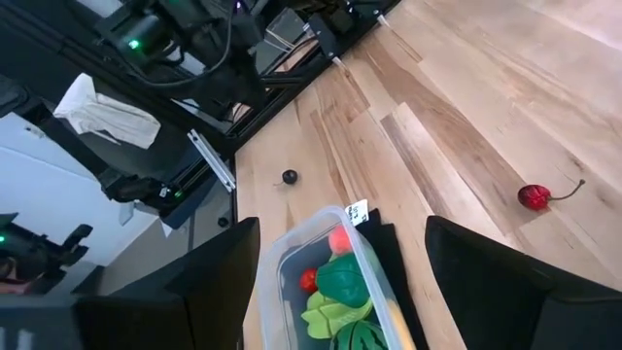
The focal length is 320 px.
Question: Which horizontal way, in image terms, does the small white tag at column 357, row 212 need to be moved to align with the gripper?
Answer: left

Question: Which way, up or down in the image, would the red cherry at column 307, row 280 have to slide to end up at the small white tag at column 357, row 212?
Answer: up

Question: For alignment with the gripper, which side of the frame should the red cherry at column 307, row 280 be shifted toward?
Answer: right

